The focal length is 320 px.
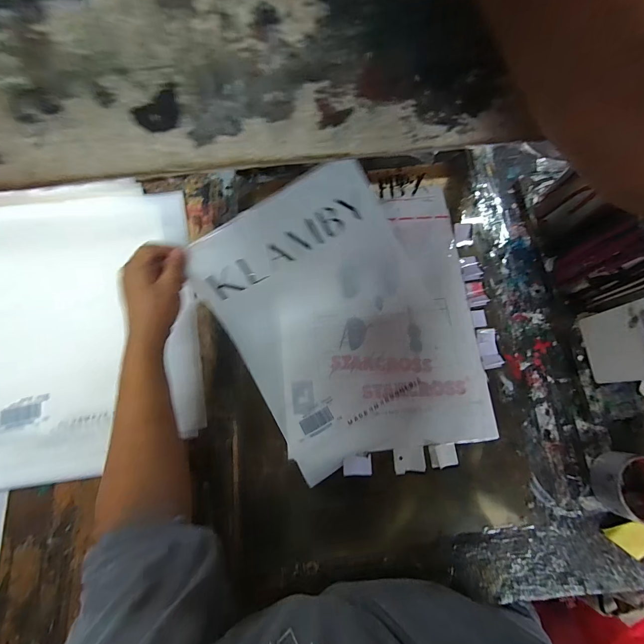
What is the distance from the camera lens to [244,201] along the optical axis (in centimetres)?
56.6

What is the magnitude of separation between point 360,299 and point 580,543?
0.44 m

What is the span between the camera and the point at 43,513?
1.454 feet

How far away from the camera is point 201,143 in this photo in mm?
78

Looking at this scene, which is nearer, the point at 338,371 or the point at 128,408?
the point at 128,408

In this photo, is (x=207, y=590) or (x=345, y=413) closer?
(x=207, y=590)

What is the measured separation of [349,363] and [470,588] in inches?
12.96

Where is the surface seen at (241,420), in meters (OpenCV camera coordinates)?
(-0.118, 0.144, 0.475)

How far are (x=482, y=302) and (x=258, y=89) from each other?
504 mm

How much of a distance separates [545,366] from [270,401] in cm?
41.2

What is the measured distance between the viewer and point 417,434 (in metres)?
0.46

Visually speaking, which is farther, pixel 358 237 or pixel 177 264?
pixel 358 237

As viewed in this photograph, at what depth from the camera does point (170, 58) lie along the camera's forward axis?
7.0 centimetres

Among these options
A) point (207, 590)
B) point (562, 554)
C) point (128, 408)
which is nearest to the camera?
point (207, 590)

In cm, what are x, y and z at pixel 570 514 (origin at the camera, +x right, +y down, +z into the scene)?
(33.5, 25.9, 43.5)

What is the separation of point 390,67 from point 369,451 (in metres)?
0.45

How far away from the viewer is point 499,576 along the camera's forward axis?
0.42 meters

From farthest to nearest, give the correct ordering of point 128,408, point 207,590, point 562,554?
1. point 562,554
2. point 128,408
3. point 207,590

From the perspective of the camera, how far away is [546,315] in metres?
0.50

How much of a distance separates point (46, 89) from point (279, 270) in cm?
41.4

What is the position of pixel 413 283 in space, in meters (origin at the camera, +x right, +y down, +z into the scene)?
(0.144, -0.060, 0.511)

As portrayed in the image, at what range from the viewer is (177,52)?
6.9cm

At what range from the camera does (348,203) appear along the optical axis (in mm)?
486
